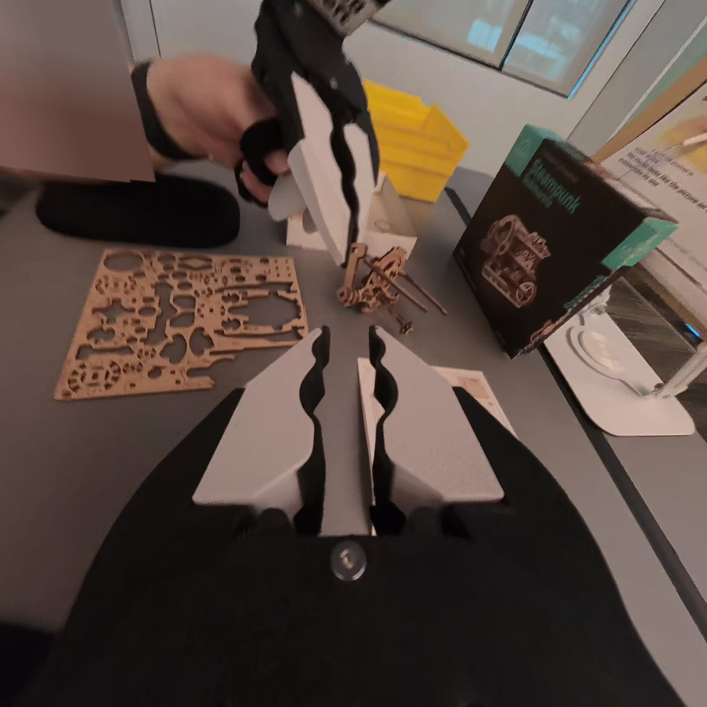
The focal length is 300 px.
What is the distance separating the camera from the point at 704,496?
0.30 metres

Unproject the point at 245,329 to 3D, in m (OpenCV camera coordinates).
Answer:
(-0.101, -0.022, 0.276)

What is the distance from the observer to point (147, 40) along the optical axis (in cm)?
191.8

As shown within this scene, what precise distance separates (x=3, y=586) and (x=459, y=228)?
24.34 inches

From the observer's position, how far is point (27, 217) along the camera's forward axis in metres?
0.29

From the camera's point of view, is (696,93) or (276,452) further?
(696,93)

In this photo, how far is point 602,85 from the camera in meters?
2.46

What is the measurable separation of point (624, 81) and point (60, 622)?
3.88 meters

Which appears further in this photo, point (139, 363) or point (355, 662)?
point (139, 363)

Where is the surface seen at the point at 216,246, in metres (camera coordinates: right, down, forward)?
(-0.155, -0.121, 0.336)

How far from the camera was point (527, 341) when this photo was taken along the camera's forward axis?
32.1cm

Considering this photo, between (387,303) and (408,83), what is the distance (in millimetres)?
2856

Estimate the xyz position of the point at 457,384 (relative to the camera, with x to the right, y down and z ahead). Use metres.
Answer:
(0.105, 0.031, 0.301)

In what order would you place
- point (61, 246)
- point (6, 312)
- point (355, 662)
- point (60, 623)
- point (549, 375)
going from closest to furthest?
1. point (355, 662)
2. point (60, 623)
3. point (6, 312)
4. point (61, 246)
5. point (549, 375)

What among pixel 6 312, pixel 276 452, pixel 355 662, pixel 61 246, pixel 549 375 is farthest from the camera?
pixel 549 375

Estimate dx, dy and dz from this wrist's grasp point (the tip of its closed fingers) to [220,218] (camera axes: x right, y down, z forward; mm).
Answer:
(-152, -143, 190)

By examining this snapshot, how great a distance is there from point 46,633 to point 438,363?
31.8cm

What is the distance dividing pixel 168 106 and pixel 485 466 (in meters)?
0.32

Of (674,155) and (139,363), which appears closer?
(139,363)

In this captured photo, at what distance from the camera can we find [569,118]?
2.61 m

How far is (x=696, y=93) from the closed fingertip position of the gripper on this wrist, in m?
0.43

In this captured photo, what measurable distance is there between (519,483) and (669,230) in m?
0.29

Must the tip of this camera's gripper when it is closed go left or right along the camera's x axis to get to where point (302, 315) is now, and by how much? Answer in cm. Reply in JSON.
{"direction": "left", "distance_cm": 5.0}

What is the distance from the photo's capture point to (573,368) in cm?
36.3

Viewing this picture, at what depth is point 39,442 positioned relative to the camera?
0.19 m

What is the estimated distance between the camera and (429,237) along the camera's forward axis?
47.5 centimetres

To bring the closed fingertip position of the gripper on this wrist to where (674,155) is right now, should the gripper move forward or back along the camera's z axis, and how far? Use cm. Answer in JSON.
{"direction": "forward", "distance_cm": 13.1}
